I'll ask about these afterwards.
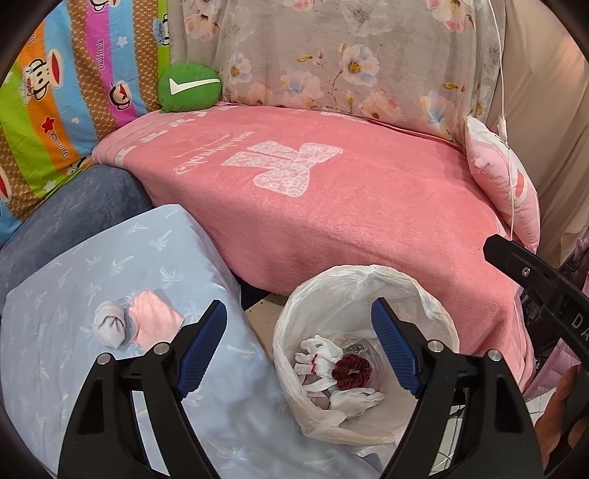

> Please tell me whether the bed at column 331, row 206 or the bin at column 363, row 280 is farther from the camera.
the bed
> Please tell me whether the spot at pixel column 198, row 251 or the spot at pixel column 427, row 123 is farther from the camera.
the spot at pixel column 427, row 123
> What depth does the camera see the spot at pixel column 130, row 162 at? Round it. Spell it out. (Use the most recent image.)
fifty-four centimetres
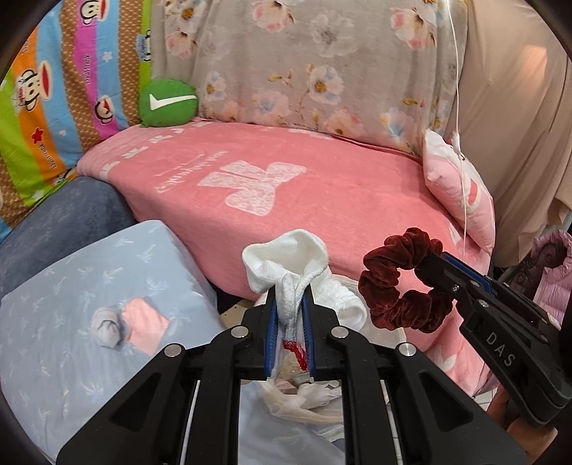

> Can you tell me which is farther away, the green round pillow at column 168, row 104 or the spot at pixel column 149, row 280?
the green round pillow at column 168, row 104
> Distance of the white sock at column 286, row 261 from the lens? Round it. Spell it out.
twelve centimetres
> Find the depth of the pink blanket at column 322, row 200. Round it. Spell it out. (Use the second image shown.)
fifty-one centimetres
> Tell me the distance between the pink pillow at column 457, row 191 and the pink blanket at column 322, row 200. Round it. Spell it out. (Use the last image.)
forty centimetres
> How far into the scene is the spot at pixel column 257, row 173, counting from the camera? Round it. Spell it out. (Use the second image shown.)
fifty-eight centimetres
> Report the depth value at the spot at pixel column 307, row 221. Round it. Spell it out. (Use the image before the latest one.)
thirty-seven centimetres
